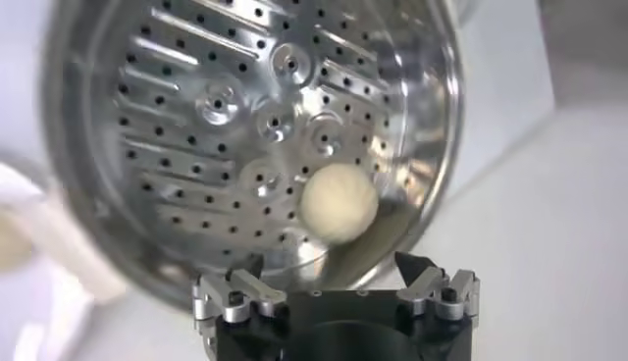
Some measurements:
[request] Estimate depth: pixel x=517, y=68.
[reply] Looks like 59.8 centimeters.
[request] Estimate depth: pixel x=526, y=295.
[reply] Looks like 40.3 centimeters.
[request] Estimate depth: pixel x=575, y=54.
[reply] Looks like 83.4 centimeters.
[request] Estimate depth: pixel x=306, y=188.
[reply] Looks like 30.8 centimeters.
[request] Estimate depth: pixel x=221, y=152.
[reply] Looks like 27.4 centimeters.
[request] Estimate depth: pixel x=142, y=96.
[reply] Looks like 24.1 centimeters.
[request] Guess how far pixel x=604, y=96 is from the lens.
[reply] Somewhere near 64.6 centimeters.
